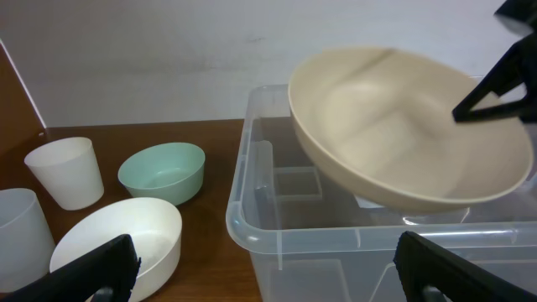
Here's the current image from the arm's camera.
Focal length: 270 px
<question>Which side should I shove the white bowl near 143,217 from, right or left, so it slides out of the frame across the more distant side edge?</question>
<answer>Left</answer>
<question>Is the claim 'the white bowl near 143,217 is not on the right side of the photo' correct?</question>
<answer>Yes</answer>
